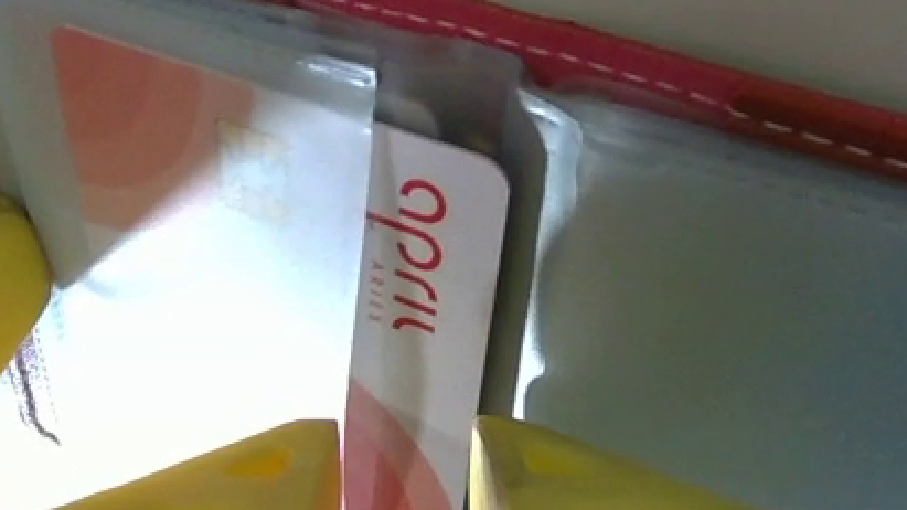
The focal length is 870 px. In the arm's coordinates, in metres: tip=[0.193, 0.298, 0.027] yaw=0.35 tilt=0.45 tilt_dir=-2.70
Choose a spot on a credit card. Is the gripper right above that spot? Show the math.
Credit card: pixel (433, 285)
Where the gripper would land: (437, 412)
Offset right in the picture ≈ -0.001 m
Offset up in the picture ≈ 0.018 m
Picture right, in the arm's axes = (cos(yaw), sin(yaw)) = (cos(0.35), sin(0.35)) = (0.939, 0.343)
Picture up, in the arm's axes = (-sin(yaw), cos(yaw)) = (-0.343, 0.939)
Move = offset right * picture right + offset up * picture up = -0.001 * (0.939, 0.343) + 0.018 * (-0.343, 0.939) = (-0.007, 0.017) m
Target = tip + move = (0.193, 0.298) + (-0.007, 0.017) = (0.186, 0.315) m
Distance to move = sqrt((-0.007)^2 + 0.017^2) = 0.018 m
Lined up (within 0.02 m)? 0.018 < 0.02, so yes
